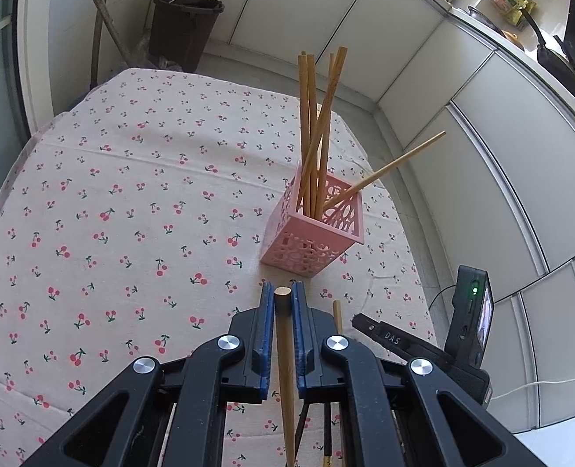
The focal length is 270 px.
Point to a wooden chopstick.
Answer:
[286,381]

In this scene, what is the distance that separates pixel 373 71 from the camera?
1.087 m

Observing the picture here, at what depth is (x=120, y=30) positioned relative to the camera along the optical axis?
55.8cm

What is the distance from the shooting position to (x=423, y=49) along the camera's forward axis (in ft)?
3.041

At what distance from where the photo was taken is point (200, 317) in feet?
0.801

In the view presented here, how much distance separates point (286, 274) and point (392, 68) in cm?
123.7

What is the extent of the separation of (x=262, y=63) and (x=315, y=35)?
273mm

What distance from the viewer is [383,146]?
1182 mm

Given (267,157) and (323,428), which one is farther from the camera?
(267,157)

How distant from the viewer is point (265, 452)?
0.197m

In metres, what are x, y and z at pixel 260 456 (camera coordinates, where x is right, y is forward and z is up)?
(-0.025, 0.193, -0.214)

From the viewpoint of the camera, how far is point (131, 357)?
195 millimetres

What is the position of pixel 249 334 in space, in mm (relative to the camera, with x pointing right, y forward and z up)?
(-13, 85, -34)

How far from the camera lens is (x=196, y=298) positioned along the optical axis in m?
0.252

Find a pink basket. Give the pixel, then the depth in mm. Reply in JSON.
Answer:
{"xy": [315, 236], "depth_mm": 251}

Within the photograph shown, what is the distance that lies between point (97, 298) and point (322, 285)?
9.89 inches

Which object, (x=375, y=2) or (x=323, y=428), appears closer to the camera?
(x=323, y=428)

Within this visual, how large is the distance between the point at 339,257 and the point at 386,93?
118.8cm

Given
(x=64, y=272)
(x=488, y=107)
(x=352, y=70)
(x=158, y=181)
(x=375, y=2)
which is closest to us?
(x=64, y=272)
